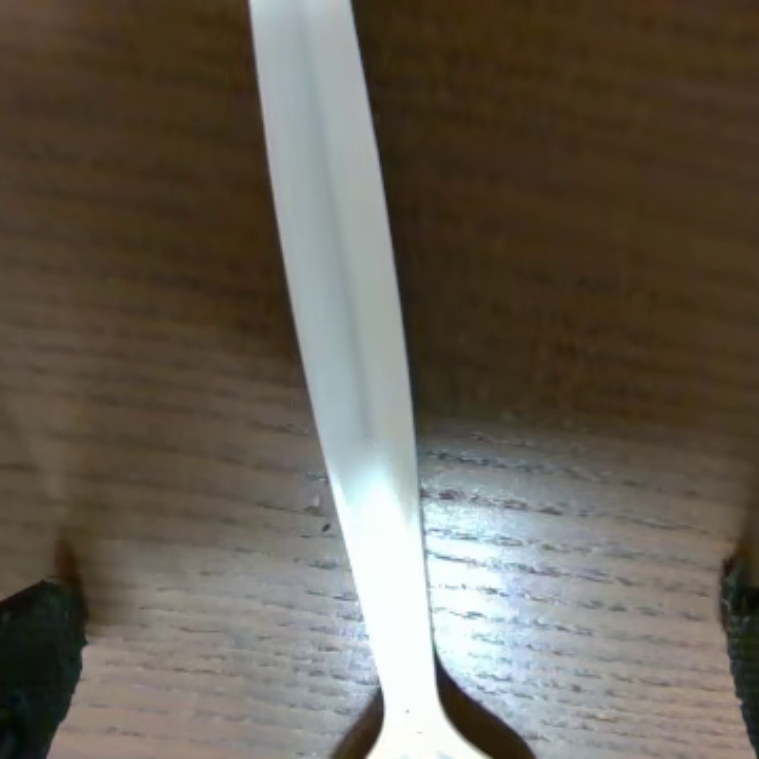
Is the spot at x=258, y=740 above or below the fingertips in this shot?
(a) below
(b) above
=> (a) below
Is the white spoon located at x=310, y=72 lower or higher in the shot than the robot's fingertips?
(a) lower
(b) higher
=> (b) higher
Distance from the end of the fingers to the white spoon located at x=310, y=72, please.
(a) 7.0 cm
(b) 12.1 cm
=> (a) 7.0 cm
